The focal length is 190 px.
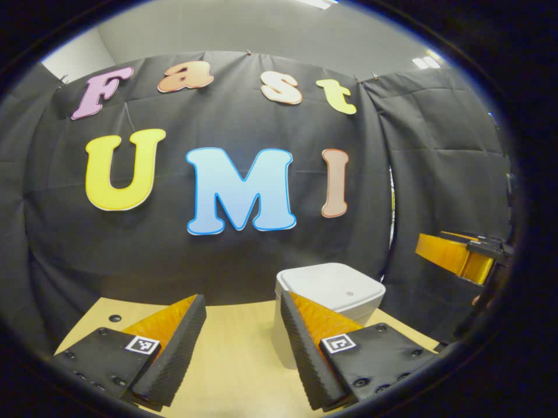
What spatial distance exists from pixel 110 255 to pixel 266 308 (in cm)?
67.0

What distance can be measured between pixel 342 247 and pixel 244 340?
597 millimetres

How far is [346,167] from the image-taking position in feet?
2.611

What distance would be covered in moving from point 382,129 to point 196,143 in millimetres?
843

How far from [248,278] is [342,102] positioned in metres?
1.051

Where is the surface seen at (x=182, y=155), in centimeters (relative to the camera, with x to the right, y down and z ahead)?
(-32.6, -21.7, 56.2)

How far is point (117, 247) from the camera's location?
1.540 ft

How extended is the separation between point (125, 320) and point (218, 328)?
36.2 cm

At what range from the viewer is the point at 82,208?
0.395m

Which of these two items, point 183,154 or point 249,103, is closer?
point 183,154

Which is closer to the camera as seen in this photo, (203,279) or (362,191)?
(203,279)

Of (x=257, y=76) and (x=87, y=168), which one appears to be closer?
(x=87, y=168)

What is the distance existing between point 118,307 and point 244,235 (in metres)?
0.655

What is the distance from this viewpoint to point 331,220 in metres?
0.776

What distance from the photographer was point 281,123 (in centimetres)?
71.0

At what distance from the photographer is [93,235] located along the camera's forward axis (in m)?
0.421

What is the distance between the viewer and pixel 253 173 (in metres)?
0.657

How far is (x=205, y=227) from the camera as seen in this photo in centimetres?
59.9

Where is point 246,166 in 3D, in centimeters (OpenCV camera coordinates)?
(-11.4, -18.0, 66.1)

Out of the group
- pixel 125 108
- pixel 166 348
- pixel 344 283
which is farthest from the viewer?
pixel 125 108

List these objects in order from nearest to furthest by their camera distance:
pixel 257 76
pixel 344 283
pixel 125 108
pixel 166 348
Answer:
1. pixel 166 348
2. pixel 344 283
3. pixel 125 108
4. pixel 257 76

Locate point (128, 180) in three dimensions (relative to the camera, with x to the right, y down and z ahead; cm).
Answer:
(-51.2, -12.0, 48.2)

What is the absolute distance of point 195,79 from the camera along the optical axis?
1.840ft
